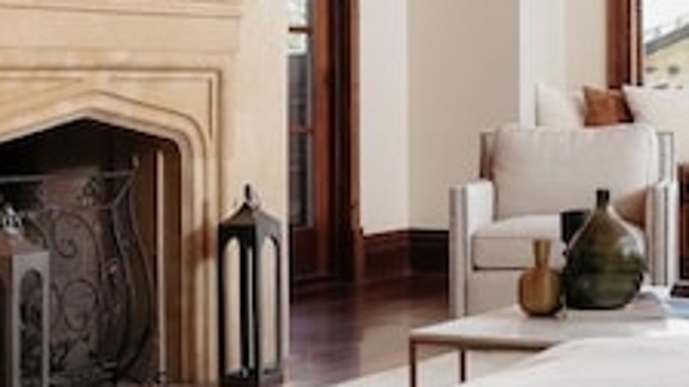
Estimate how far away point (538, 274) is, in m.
5.043
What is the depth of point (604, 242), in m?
5.059
